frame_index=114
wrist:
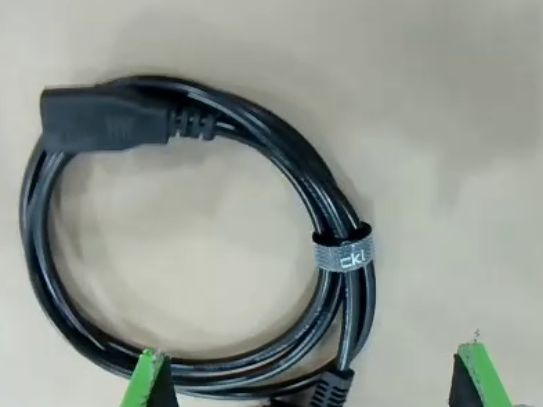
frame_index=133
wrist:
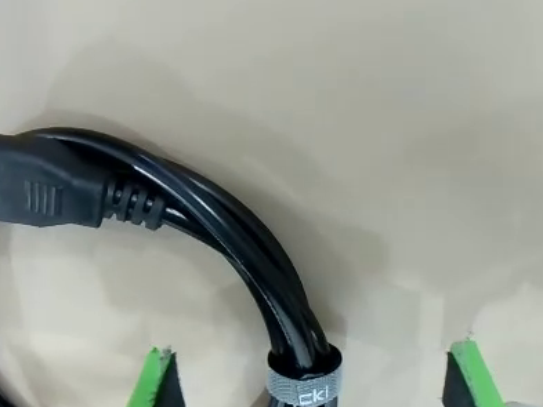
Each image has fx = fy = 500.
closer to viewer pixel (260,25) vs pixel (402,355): pixel (260,25)
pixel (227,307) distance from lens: 0.155 m
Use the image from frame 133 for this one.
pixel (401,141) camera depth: 0.136 m
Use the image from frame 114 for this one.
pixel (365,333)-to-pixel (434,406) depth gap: 0.030 m
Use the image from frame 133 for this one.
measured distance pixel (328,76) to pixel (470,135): 0.044 m
